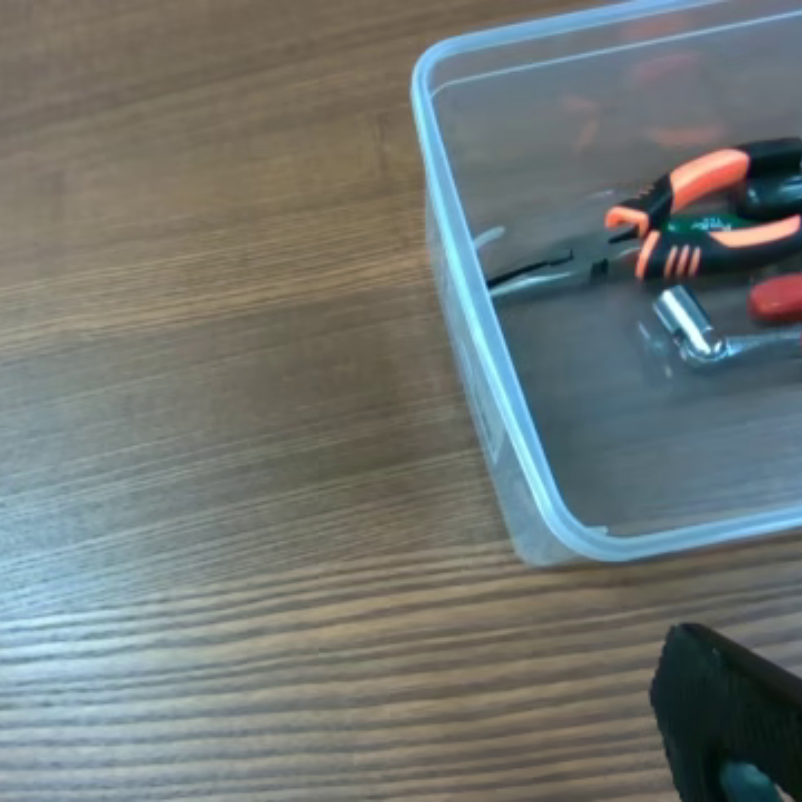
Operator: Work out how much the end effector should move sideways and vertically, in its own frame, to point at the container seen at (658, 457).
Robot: Right by 137 millimetres, down by 76 millimetres
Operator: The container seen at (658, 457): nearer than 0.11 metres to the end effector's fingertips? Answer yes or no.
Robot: No
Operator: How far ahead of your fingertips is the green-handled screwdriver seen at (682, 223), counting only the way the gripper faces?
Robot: About 243 millimetres
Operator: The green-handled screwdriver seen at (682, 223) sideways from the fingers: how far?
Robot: Right by 157 millimetres
